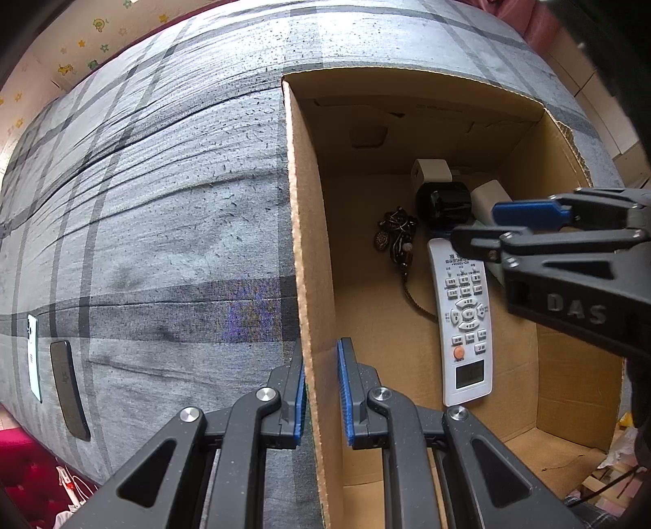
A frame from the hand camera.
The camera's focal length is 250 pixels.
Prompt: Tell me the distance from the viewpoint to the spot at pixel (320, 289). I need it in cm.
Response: about 10.7 centimeters

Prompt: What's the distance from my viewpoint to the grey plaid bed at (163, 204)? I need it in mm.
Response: about 231 millimeters

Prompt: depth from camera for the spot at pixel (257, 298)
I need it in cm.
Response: about 20.1 centimeters

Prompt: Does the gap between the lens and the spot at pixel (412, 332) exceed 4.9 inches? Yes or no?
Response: yes

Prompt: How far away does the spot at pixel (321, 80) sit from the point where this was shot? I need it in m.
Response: about 0.116 meters

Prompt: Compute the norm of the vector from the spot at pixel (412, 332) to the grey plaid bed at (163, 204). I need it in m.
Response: about 0.284 meters

